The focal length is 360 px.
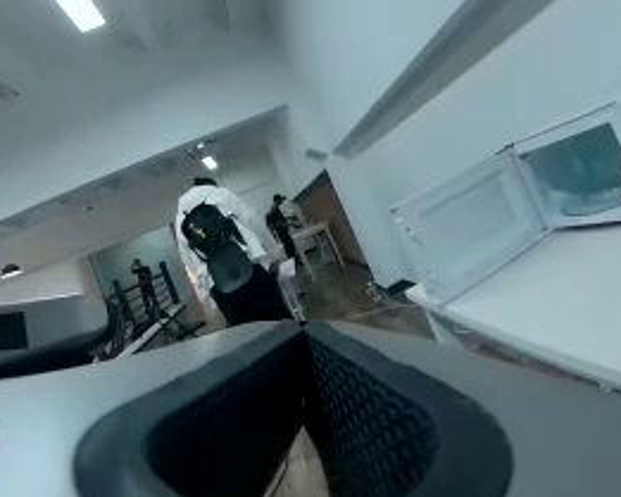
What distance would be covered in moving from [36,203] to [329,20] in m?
3.290

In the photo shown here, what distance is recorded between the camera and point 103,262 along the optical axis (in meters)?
4.336

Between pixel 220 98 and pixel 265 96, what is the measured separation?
45.3 centimetres

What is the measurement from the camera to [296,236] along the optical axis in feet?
16.834

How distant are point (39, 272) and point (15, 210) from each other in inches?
59.50

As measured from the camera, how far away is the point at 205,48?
3.183 meters

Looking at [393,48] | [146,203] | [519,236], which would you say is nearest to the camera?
[519,236]

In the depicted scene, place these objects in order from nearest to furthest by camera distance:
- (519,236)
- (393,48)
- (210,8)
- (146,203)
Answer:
(519,236)
(393,48)
(210,8)
(146,203)

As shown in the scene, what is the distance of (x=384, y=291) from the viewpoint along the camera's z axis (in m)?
3.549

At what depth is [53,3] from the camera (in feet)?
6.828

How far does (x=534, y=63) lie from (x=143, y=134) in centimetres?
330.7

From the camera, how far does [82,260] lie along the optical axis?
4357 millimetres

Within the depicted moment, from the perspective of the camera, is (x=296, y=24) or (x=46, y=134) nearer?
(x=296, y=24)

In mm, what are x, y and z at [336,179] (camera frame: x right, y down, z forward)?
(253, -653, 3409)

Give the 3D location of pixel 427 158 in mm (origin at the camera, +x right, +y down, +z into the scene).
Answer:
(690, -510, 2010)

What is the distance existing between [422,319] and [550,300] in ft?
6.878

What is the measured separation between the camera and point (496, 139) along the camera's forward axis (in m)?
1.376

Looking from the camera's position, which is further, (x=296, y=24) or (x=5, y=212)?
(x=5, y=212)

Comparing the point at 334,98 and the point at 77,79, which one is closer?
the point at 334,98

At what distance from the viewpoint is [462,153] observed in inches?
65.48

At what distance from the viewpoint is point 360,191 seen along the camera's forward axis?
3371mm

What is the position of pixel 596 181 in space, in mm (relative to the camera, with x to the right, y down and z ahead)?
(769, -137, 814)

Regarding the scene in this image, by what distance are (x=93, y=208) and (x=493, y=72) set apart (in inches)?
187.31
